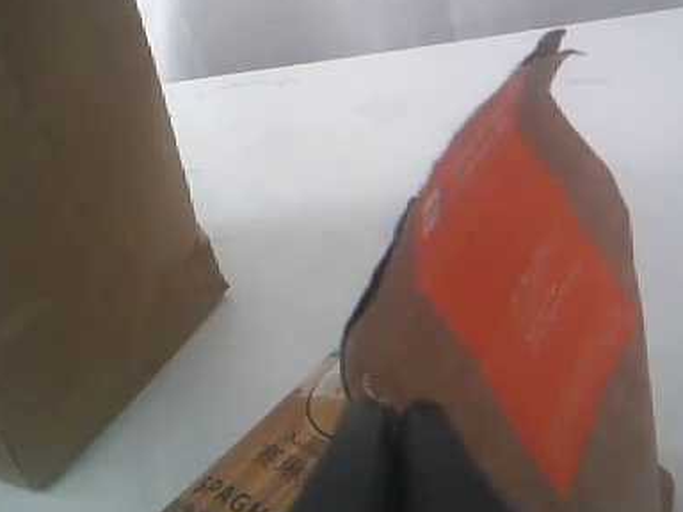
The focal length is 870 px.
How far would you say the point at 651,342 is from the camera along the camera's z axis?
38.0cm

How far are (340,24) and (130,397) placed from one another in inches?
20.30

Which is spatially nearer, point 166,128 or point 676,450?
point 676,450

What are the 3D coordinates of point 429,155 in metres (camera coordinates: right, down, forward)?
(0.059, -0.067, 0.580)

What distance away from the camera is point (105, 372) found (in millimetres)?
408

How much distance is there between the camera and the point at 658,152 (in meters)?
0.515

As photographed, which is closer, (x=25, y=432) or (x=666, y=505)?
(x=666, y=505)

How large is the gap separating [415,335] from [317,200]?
418 mm

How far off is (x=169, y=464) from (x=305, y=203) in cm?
22.1

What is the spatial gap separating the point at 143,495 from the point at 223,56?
59.0cm

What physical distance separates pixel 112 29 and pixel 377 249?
194 mm

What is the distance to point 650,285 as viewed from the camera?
0.412 meters

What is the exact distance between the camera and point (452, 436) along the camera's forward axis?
0.101 meters

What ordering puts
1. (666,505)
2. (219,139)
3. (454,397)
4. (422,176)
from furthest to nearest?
(219,139)
(422,176)
(666,505)
(454,397)

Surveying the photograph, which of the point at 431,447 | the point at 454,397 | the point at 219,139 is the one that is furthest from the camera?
the point at 219,139

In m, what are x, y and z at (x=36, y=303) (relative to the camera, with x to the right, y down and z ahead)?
(-0.123, 0.019, 0.363)

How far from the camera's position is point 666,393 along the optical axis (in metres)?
0.353

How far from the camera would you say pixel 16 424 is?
0.370m

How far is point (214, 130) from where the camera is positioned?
0.693m

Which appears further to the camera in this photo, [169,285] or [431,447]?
[169,285]

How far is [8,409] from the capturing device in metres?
0.364

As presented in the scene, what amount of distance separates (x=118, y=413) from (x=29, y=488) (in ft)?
0.165

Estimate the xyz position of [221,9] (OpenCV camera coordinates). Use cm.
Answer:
(-11.6, -23.9, 85.3)
